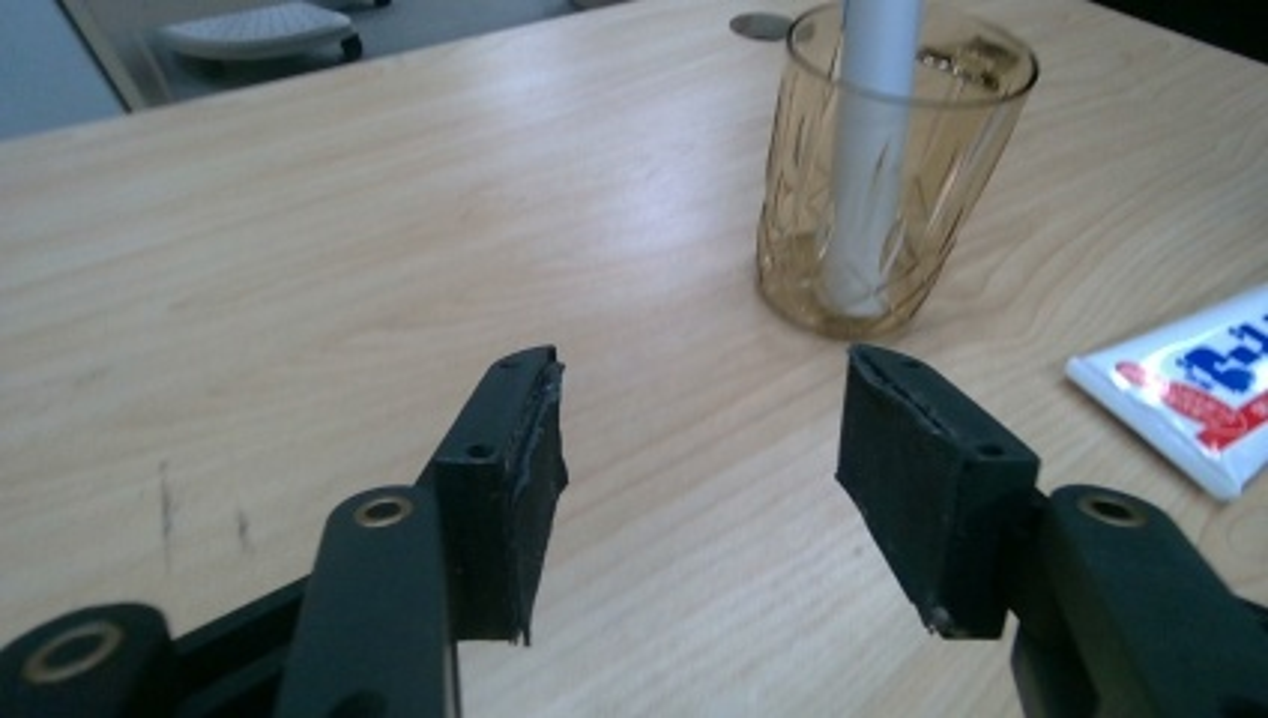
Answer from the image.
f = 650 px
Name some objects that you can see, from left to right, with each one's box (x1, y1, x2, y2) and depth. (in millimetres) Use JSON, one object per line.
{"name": "office chair", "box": [158, 0, 362, 63], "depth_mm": 1495}
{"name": "amber plastic cup", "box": [757, 3, 1038, 338], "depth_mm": 233}
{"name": "white stick", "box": [822, 0, 921, 317], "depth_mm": 209}
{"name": "white toothpaste tube", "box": [1065, 284, 1268, 500], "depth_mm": 219}

